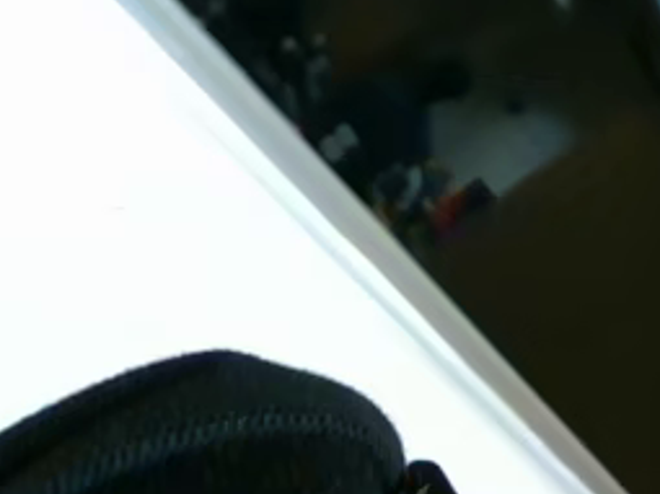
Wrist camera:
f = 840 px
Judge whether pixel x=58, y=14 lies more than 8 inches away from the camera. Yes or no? Yes.
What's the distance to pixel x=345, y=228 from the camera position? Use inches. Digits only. 19.2
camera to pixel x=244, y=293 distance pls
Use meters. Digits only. 0.488
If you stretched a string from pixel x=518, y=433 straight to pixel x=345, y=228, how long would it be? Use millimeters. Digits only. 233
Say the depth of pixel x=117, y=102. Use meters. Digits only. 0.408
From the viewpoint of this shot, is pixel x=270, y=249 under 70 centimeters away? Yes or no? Yes.
